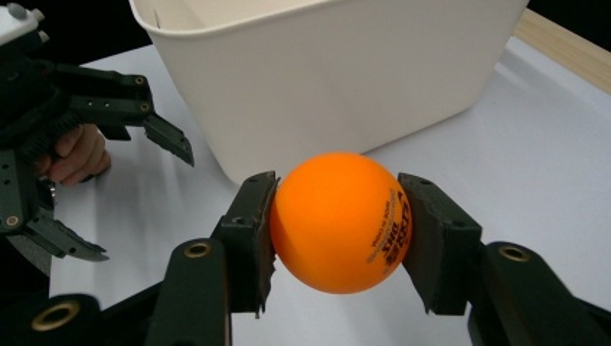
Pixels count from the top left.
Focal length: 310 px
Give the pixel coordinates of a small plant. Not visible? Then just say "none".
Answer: none
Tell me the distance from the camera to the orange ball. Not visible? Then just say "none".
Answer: Somewhere near 66 millimeters.
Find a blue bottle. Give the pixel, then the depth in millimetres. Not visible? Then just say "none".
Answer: none
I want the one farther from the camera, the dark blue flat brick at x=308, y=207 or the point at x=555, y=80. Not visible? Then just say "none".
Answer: none
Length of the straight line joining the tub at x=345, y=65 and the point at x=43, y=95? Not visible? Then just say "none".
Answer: Around 188 millimeters, point to point.
